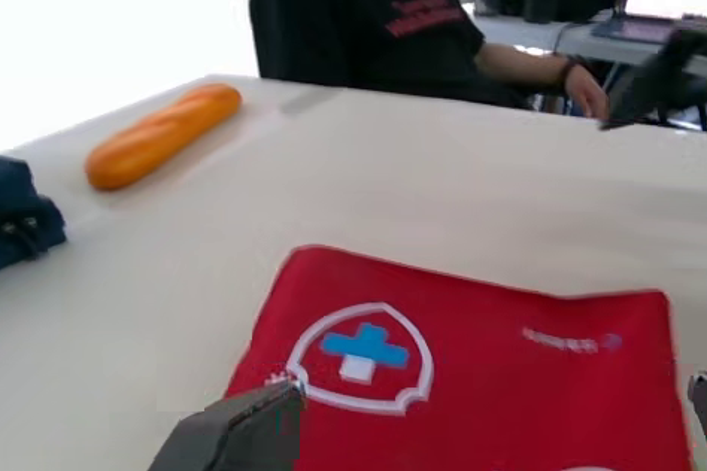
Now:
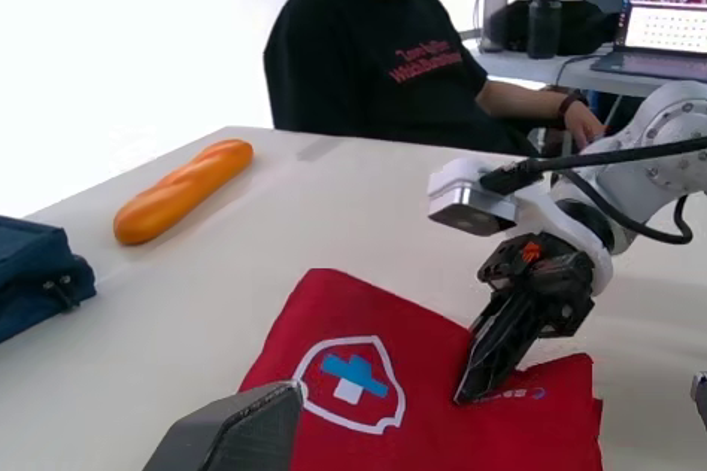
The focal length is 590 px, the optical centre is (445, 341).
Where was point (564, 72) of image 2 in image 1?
[562, 38]
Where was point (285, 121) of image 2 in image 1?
[273, 70]
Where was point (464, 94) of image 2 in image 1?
[463, 53]
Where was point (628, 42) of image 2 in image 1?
[628, 9]
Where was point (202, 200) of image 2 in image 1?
[185, 146]
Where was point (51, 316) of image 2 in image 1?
[12, 263]
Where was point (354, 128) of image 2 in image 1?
[347, 82]
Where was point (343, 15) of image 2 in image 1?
out of view
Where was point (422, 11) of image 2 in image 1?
out of view
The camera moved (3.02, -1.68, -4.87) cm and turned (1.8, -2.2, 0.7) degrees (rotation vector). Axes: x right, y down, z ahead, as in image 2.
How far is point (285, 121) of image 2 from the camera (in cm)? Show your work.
Same point in image 1: (273, 70)
Lens distortion: small
With the camera's turn undone = (273, 70) rotated by (-1.8, 2.2, -0.7) degrees = (296, 97)
Parallax in y = 97 - 121 = -24 px
Pixels from centre = 97 - 341 = -244 px
Depth = (focal length * move down - pixels from centre * move ahead) / parallax = (590 * (-1.68) - (-244) * (-4.87)) / (-24) = (-991.2 - 1188.28) / (-24) = -2179.48 / (-24) = 90.8 cm
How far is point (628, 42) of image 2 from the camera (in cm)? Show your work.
Same point in image 1: (628, 9)
Lens distortion: small
With the camera's turn undone = (628, 9) rotated by (-1.8, 2.2, -0.7) degrees = (646, 27)
Parallax in x = 646 - 628 = 18 px
Pixels from centre = 646 - 445 = 201 px
Depth = (focal length * move right - pixels from centre * move ahead) / parallax = (590 * 3.02 - 201 * (-4.87)) / 18 = (1781.8 - (-978.87)) / 18 = 2760.67 / 18 = 153.4 cm
